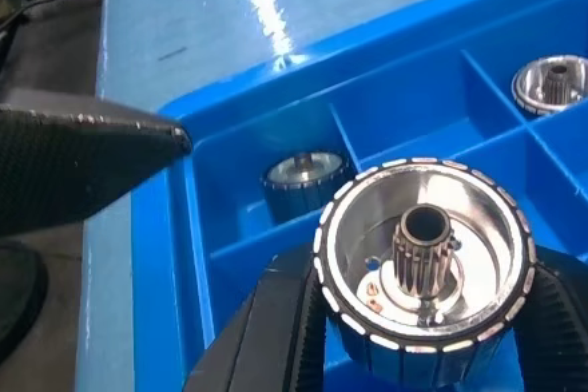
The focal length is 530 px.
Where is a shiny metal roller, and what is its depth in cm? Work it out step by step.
Position in the image: (424, 269)
Opposite edges: (396, 161), (460, 379)
Apparent size = √((460 - 396)² + (379 - 161)²) = 227 px
Actual size ≈ 3.9 cm
Distance = focal length · actual size / apparent size = 530 · 3.9 / 227 = 9.1 cm
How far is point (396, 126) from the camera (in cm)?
20.7
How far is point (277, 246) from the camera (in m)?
0.164
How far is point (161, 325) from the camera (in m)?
0.131
